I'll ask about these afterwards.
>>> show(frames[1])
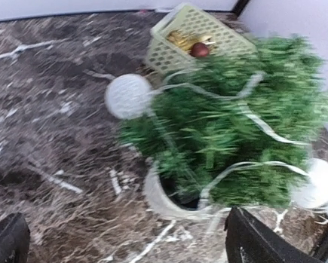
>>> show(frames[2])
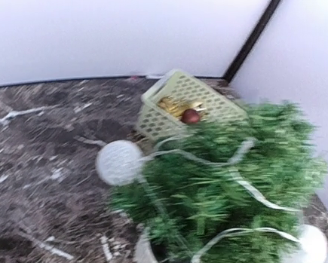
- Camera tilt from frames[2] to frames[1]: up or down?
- down
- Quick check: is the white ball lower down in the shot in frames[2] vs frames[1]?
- yes
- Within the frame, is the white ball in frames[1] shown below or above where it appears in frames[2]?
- above
